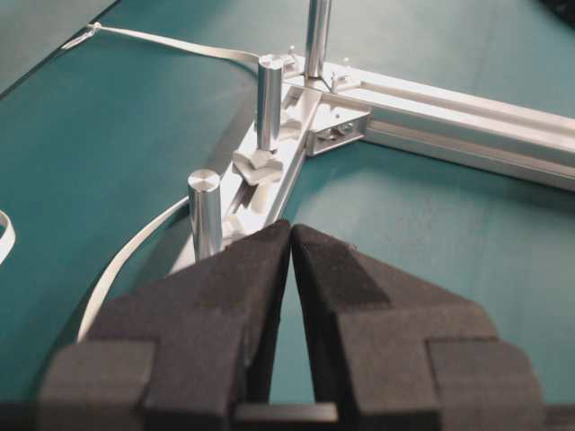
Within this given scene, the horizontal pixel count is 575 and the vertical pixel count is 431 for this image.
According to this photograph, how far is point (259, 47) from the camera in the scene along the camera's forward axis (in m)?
0.424

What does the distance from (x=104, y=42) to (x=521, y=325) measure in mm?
336

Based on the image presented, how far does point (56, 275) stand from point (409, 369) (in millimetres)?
230

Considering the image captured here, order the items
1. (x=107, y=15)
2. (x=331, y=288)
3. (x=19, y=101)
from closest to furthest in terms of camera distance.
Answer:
(x=331, y=288)
(x=19, y=101)
(x=107, y=15)

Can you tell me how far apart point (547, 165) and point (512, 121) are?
3.3 centimetres

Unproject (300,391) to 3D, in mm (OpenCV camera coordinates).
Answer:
(10, 77, 244)

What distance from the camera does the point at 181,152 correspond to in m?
0.343

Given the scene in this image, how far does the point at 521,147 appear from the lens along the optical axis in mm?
321

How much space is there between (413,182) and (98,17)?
277mm

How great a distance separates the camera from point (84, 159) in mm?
334

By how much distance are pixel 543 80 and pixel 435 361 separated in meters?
0.398

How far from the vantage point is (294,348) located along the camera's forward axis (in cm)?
25.8

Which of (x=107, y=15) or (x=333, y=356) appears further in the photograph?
(x=107, y=15)

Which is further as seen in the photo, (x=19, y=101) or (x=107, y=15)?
(x=107, y=15)

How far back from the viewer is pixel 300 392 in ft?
0.799

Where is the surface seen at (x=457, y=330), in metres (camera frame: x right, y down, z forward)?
(0.027, 0.018, 0.085)

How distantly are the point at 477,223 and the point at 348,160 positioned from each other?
0.272ft

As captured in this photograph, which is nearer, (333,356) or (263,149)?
(333,356)

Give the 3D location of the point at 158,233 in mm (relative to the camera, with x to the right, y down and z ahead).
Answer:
(-62, 12, 299)

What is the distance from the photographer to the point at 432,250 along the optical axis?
302 millimetres

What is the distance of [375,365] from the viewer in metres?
0.087

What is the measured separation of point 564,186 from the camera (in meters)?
0.333

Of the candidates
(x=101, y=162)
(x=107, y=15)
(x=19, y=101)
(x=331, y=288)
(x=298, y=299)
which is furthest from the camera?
(x=107, y=15)
